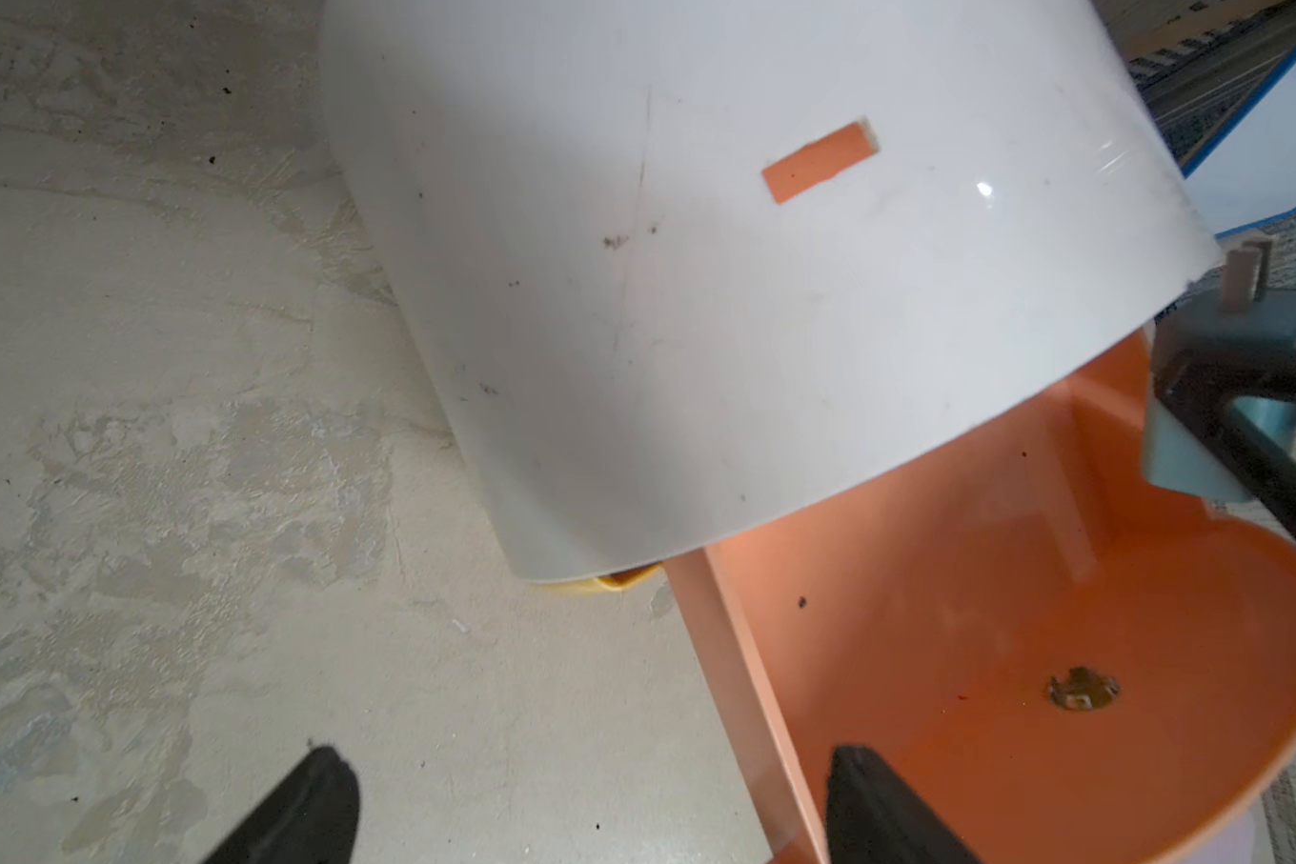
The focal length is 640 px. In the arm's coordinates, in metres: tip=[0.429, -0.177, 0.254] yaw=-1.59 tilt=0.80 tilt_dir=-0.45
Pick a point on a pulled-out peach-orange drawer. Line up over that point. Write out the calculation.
Pulled-out peach-orange drawer: pixel (898, 620)
Spot straight below the gripper: (406, 645)
Offset right in the image ≈ 0.122 m
Offset up in the image ≈ 0.015 m
Image right, in the arm's axes = (cos(yaw), sin(yaw)) = (cos(-1.59), sin(-1.59)) = (-0.019, -1.000)
Image up, in the arm's axes = (-sin(yaw), cos(yaw)) = (1.000, -0.019)
Move = offset right × image right + offset up × image up = 0.122 × (-0.019, -1.000) + 0.015 × (1.000, -0.019) = (0.013, -0.122) m
New position = tip + move = (0.429, -0.177) + (0.013, -0.122) = (0.442, -0.299) m
Length of the move = √(0.013² + (-0.122)²) = 0.123 m
Lined up before moving (within 0.02 m)? 0.123 ≥ 0.02, so no
